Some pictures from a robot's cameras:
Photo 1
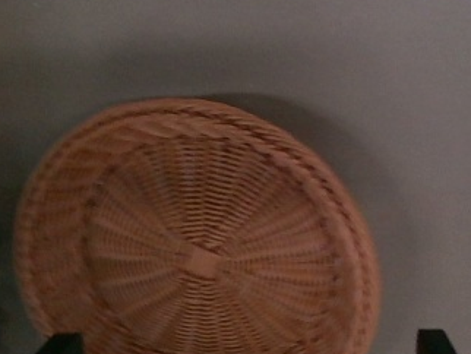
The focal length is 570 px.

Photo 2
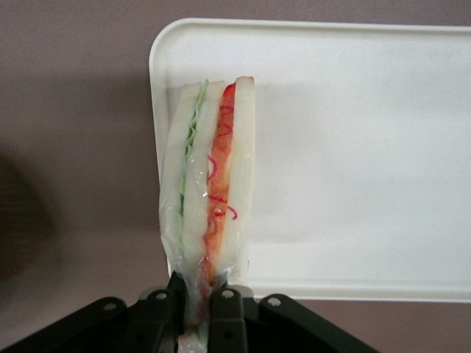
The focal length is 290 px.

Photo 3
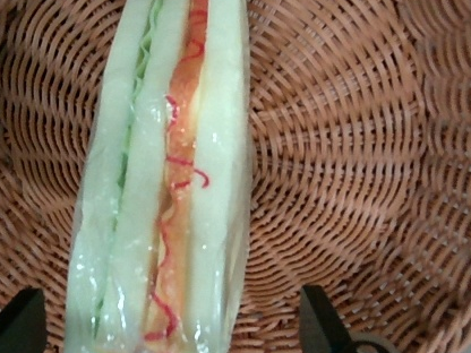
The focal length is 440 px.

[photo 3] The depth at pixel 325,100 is 0.197 m.
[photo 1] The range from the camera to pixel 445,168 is 0.431 m.
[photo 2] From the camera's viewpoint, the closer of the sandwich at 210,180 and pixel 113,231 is the sandwich at 210,180.
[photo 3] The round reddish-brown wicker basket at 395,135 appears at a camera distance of 0.202 m.
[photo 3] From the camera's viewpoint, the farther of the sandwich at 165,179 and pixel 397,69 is pixel 397,69.
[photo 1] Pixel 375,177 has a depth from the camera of 0.448 m.
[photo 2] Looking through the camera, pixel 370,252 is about 0.301 m away.
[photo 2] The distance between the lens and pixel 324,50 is 0.222 m.
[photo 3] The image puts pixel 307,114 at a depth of 0.203 m.
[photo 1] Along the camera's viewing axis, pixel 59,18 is 0.473 m out.
